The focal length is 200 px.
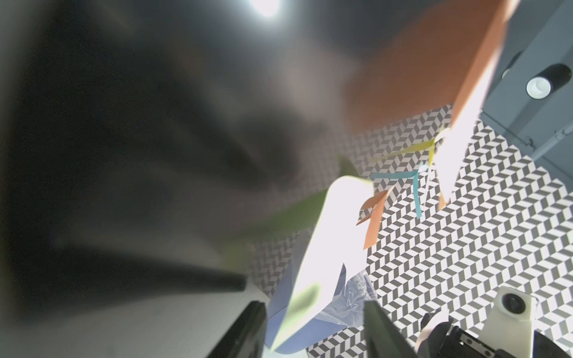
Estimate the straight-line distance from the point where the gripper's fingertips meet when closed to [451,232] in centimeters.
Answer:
72.9

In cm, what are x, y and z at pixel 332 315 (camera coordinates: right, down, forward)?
(6.4, 23.7, 40.5)

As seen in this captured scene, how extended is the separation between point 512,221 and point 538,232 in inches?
2.36

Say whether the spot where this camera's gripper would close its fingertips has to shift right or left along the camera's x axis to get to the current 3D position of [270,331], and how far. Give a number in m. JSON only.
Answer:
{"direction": "left", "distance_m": 0.020}

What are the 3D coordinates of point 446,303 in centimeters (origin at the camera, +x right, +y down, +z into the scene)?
(43.7, 31.8, 60.2)

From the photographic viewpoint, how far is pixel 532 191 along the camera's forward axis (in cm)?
59.2

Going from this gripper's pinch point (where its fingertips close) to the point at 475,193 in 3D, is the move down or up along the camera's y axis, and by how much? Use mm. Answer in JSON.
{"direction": "up", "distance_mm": 41}

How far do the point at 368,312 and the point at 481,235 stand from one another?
2.459ft

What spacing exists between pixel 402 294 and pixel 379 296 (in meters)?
0.070

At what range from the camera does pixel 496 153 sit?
0.652 metres

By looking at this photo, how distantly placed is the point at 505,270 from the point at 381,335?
76.9 cm

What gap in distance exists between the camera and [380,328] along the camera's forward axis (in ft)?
0.227

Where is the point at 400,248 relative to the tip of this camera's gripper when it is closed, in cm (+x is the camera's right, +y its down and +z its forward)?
(33.7, 13.3, 58.6)

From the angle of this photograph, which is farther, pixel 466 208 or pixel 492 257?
pixel 466 208

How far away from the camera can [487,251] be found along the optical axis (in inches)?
23.41

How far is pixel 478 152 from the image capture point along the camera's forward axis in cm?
67.1

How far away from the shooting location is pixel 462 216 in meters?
0.640

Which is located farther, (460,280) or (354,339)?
(354,339)

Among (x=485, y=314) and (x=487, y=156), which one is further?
(x=487, y=156)

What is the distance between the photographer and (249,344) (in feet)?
0.240

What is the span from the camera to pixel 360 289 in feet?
1.247

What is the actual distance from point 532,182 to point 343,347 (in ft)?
2.487

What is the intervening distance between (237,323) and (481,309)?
2.551 ft

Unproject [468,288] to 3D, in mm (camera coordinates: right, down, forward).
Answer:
(492, 271, 590)

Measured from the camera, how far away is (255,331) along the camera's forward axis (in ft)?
0.258
